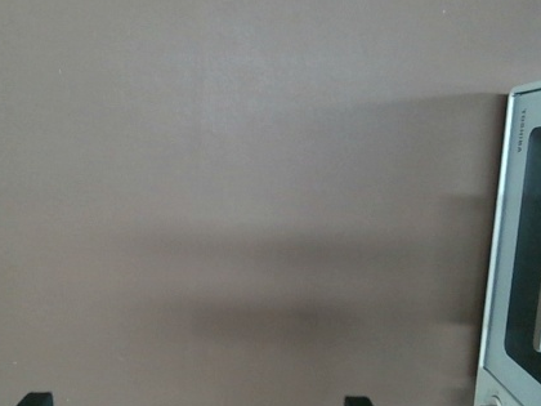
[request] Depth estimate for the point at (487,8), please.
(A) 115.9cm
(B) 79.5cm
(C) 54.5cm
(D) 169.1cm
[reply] C
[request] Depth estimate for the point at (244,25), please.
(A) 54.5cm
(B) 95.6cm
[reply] A
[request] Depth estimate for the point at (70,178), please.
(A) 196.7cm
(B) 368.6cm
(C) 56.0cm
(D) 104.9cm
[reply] C
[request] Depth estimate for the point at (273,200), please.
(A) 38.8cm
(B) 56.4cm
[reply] B
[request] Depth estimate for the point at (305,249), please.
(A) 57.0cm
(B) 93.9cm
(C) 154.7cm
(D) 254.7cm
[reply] A
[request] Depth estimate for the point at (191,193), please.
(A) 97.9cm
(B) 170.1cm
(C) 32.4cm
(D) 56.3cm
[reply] D
